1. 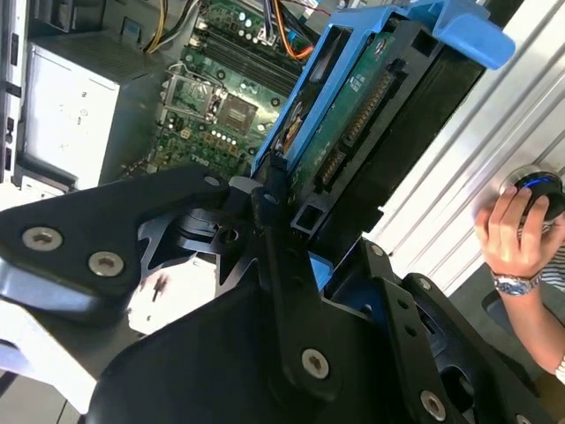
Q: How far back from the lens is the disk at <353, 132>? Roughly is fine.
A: 0.11 m
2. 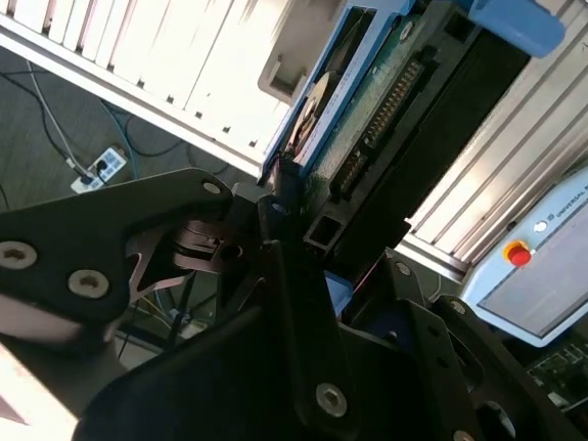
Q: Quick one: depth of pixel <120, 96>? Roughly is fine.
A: 0.52 m
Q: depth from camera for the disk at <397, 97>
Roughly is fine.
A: 0.11 m
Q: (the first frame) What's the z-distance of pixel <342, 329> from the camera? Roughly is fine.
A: 0.09 m
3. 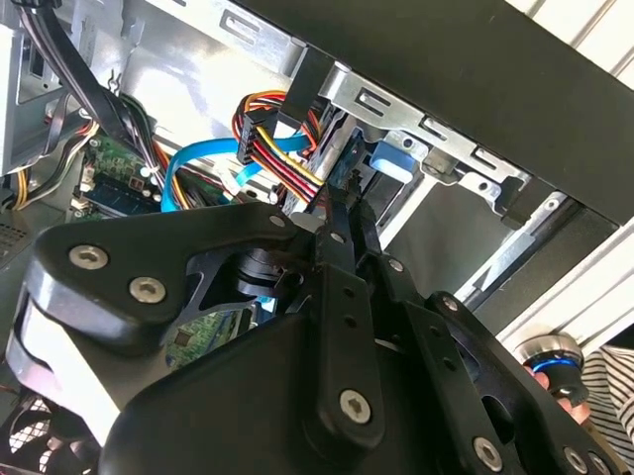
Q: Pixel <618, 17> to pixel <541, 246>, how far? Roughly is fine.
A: 0.22 m
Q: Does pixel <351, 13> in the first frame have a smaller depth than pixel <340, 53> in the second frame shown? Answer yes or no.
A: yes
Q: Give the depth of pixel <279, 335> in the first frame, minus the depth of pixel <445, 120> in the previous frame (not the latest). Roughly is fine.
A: -0.04 m
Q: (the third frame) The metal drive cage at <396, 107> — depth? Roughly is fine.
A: 0.13 m
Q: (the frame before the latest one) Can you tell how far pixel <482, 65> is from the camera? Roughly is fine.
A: 0.10 m
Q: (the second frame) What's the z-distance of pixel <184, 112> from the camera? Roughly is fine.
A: 0.53 m
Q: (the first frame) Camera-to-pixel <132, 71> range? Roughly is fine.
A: 0.35 m
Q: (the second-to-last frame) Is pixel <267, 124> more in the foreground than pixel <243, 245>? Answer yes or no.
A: no
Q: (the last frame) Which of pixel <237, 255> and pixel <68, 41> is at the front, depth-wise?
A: pixel <237, 255>
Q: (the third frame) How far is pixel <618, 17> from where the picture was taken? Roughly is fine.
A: 0.26 m
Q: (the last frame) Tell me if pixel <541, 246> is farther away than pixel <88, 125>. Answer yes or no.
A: no
